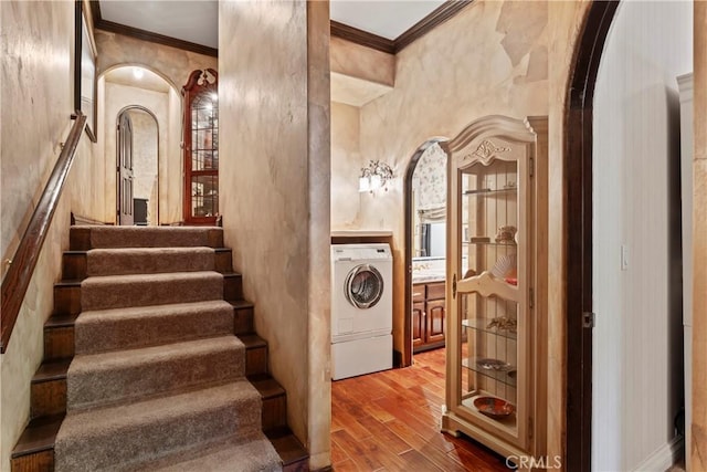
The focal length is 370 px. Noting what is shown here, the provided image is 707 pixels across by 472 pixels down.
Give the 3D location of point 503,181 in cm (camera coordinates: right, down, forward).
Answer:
(93, -34, 227)

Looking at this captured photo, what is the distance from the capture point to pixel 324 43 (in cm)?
186

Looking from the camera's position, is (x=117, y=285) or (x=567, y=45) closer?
(x=567, y=45)

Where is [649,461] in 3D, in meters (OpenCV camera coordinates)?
(1.60, 1.22, 1.98)

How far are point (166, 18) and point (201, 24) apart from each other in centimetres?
35

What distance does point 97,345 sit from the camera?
2.08 m

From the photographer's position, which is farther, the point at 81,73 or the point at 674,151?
the point at 81,73

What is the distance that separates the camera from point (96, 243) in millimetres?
2775

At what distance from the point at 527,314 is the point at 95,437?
2.20m

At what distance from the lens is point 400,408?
2752 mm

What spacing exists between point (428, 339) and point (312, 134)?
291 centimetres

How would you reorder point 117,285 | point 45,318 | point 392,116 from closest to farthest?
point 45,318, point 117,285, point 392,116

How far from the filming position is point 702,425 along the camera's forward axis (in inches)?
30.9

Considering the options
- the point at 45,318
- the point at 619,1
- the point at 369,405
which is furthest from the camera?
the point at 369,405

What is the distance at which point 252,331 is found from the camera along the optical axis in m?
2.52

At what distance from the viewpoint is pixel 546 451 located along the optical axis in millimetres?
1951

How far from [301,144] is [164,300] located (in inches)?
58.5

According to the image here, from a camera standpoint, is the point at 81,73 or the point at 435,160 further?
the point at 435,160

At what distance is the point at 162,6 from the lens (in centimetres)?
370

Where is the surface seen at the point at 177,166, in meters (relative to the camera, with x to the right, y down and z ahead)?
(-2.71, -1.07, 5.62)

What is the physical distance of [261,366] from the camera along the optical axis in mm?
2299

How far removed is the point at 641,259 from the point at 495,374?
1080 mm

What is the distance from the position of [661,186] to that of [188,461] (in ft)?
9.35
